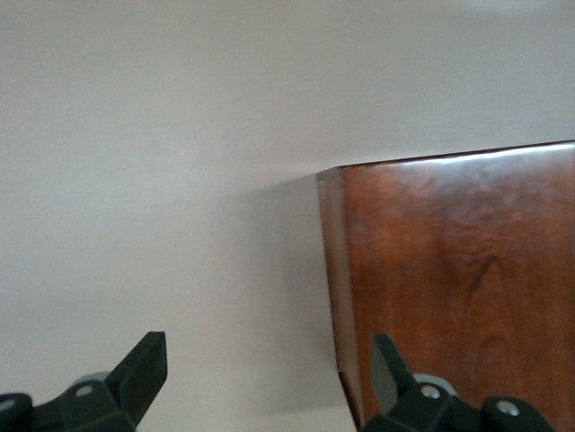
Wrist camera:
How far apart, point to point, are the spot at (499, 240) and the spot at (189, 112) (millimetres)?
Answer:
472
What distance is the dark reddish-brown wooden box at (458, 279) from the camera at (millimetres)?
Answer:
375
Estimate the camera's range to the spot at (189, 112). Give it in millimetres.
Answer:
558
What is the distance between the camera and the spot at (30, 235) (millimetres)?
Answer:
566
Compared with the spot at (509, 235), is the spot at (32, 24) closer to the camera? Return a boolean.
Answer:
False
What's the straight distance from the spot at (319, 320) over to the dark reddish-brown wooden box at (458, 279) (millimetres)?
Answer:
278
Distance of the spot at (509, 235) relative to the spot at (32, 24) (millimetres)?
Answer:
734
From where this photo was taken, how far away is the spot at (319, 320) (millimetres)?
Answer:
594
